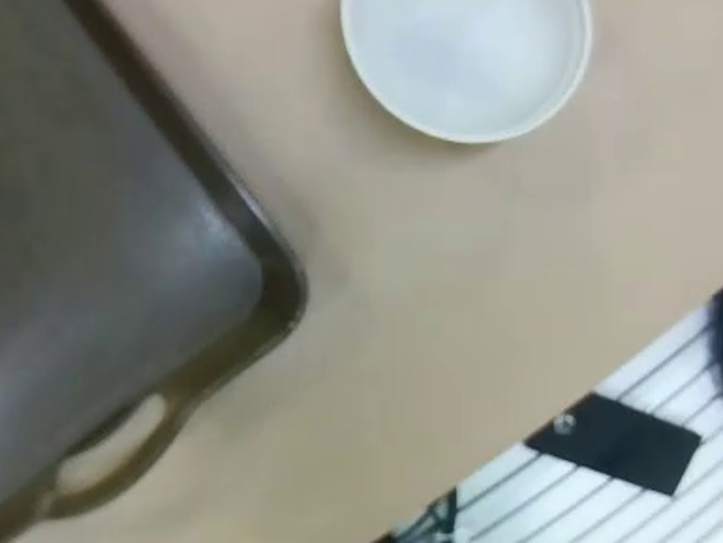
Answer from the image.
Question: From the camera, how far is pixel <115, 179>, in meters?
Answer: 0.316 m

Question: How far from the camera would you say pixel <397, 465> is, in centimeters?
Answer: 35.7 cm

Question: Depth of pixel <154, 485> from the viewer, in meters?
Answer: 0.340 m

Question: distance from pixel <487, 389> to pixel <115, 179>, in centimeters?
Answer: 21.8 cm

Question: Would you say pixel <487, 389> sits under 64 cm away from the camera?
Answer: yes

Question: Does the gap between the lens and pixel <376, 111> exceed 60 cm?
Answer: no

